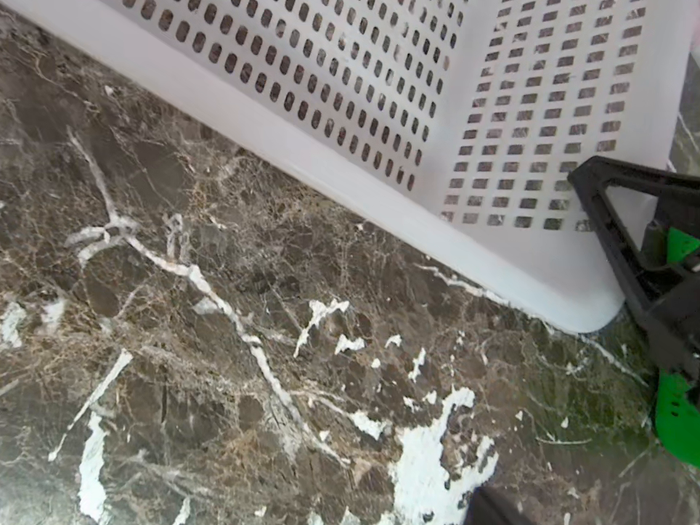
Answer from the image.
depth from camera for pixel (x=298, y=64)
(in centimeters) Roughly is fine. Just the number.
27

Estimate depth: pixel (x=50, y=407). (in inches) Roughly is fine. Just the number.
8

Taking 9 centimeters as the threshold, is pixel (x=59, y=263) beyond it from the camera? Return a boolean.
true

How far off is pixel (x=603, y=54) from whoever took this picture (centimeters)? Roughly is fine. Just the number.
30

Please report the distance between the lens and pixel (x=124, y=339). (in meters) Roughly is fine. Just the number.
0.22

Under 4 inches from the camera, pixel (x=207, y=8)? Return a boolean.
false

